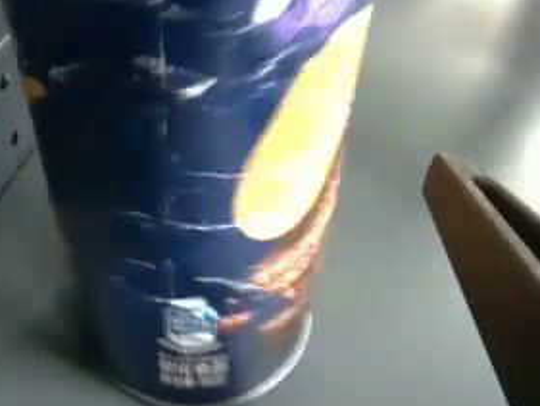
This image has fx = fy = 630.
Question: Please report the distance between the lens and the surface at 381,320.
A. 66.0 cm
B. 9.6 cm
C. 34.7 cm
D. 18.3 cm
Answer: D. 18.3 cm

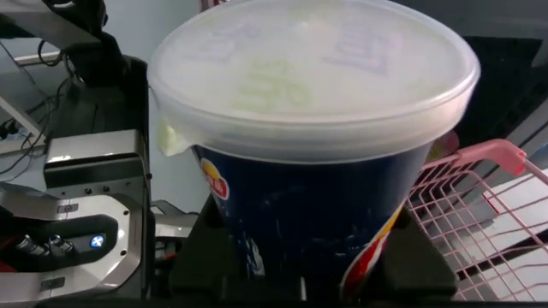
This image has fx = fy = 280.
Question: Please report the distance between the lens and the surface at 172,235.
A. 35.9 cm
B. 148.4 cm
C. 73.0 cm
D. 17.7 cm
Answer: C. 73.0 cm

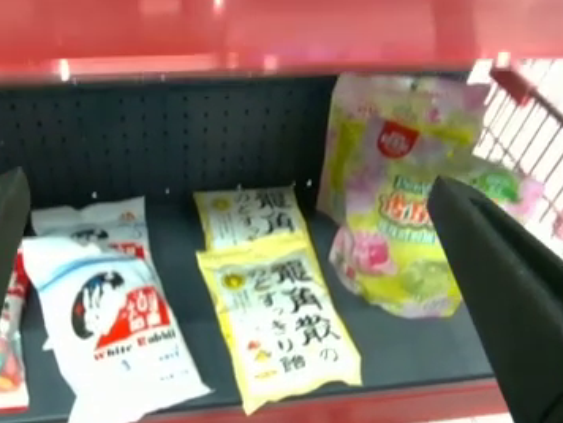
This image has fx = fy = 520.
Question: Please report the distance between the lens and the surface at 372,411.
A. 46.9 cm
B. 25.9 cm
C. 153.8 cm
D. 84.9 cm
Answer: A. 46.9 cm

